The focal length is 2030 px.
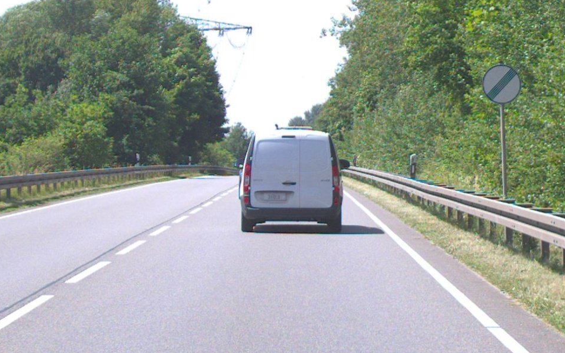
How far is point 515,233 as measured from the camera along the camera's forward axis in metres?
28.6

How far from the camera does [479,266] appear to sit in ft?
82.3

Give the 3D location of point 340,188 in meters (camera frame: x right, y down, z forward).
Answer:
(0.95, 0.19, 33.75)

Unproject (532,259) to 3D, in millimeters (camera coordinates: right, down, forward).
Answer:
(3091, 1027, 25107)

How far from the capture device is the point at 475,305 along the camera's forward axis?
1893 centimetres

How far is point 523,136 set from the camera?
41274 mm

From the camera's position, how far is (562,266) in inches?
912

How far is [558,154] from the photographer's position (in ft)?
110

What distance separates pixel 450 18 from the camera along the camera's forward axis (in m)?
73.1

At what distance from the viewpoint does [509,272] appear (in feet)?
75.8

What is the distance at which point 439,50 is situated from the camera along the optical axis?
72662mm
